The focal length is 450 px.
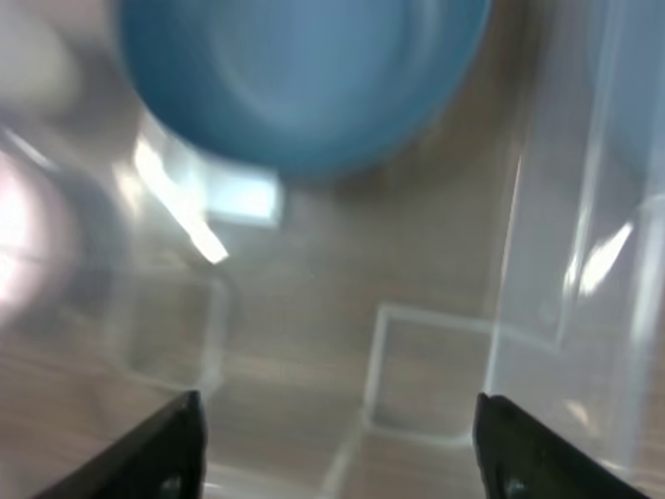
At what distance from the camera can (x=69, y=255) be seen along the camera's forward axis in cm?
31.6

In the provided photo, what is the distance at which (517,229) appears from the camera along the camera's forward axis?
0.265m

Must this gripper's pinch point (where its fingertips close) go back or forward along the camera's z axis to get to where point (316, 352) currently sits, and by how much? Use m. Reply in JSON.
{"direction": "forward", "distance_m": 0.190}

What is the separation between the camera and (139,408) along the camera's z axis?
1.003 ft

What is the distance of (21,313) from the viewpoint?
322 mm

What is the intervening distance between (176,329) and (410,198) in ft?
0.573

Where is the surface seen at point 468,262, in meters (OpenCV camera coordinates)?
(0.083, 0.008, 0.269)

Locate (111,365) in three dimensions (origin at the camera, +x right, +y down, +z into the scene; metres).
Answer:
(-0.149, 0.078, 0.309)

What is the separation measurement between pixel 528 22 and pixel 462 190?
10.9 cm

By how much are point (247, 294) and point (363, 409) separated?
0.339ft

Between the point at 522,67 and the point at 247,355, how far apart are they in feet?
0.813

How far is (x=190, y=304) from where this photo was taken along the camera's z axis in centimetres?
30.0

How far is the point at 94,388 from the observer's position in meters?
0.311

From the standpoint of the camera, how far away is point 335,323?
28.3 centimetres

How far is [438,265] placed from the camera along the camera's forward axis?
27.2 cm

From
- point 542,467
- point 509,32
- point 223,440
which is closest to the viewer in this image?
point 542,467

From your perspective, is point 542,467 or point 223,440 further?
point 223,440

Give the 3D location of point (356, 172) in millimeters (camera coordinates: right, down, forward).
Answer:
(16, -48, 282)

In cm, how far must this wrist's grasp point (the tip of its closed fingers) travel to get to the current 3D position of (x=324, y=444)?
20.8

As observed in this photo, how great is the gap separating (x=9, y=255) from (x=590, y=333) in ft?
1.223

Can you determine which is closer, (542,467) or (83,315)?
(542,467)

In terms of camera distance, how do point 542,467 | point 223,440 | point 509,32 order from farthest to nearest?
point 223,440 > point 509,32 > point 542,467

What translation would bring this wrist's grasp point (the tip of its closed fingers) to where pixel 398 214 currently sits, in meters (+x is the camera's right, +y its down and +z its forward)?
(0.037, -0.056, 0.182)

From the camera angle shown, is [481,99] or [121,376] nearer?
[481,99]

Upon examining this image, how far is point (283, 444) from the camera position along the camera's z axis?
0.288m

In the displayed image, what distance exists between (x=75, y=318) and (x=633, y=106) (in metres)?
0.382

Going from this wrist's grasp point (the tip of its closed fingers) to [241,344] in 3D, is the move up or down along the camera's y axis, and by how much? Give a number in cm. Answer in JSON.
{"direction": "down", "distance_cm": 2.7}
